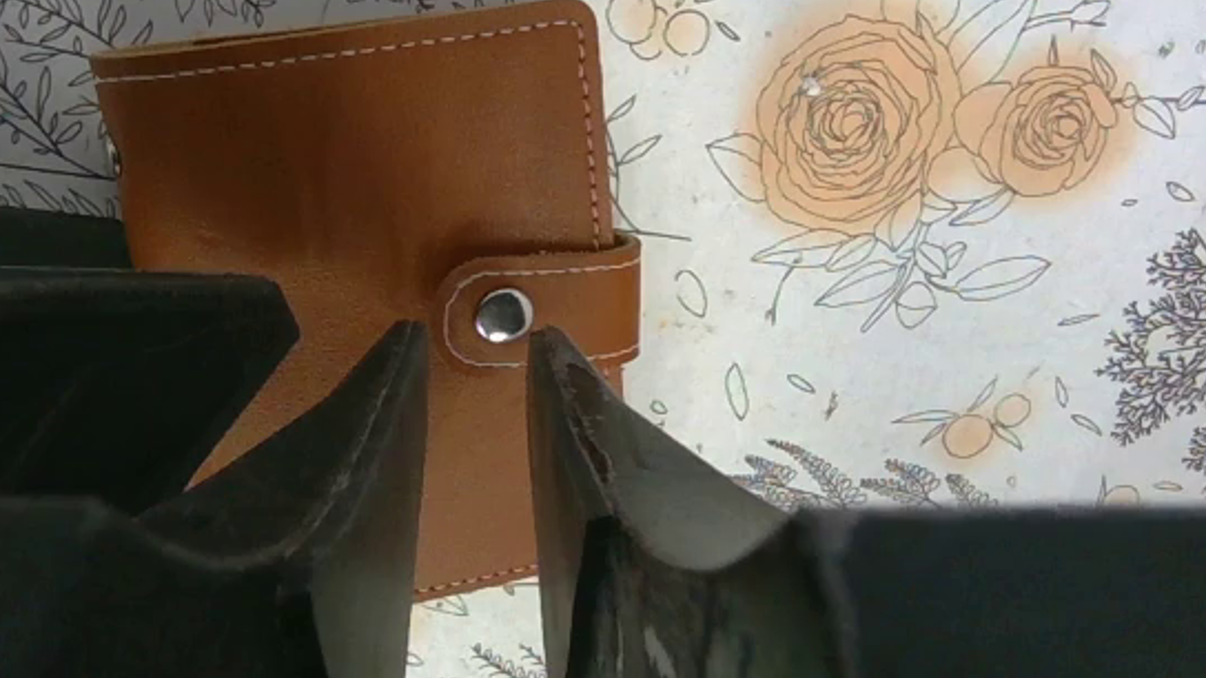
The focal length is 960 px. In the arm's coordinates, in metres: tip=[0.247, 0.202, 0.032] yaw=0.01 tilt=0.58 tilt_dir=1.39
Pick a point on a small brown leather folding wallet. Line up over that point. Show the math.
Small brown leather folding wallet: at (364, 162)
Spot straight below the gripper: (471, 330)
Offset right in the image ≈ -0.016 m
Offset up in the image ≈ 0.028 m
Image right, in the arm's axes = (cos(yaw), sin(yaw)) = (cos(0.01), sin(0.01)) = (1.000, 0.010)
Image up, in the arm's axes = (-sin(yaw), cos(yaw)) = (-0.010, 1.000)
Move = offset right · image right + offset up · image up = -0.016 · (1.000, 0.010) + 0.028 · (-0.010, 1.000) = (-0.016, 0.028) m
Target = tip + move = (0.247, 0.202) + (-0.016, 0.028) = (0.231, 0.230) m
Length of the move = √((-0.016)² + 0.028²) = 0.032 m
Lined up already (within 0.02 m)? 0.032 ≥ 0.02, so no
